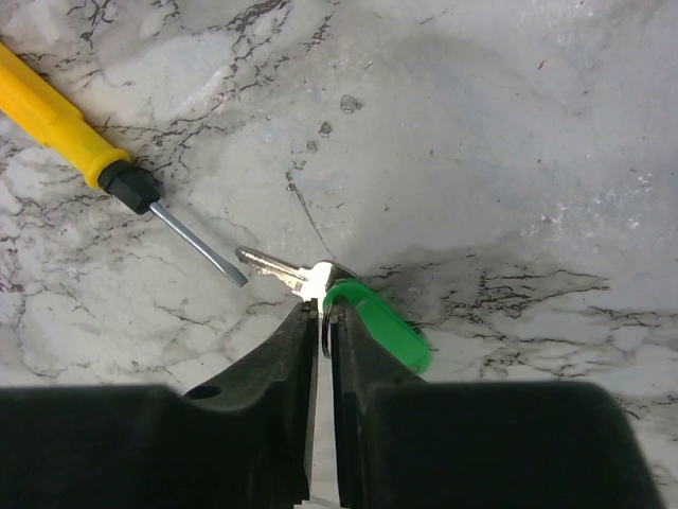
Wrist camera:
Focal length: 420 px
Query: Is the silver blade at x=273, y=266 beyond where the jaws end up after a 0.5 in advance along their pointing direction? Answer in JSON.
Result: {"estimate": true}
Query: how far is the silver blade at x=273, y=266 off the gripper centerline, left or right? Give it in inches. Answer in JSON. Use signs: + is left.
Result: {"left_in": 0.8}
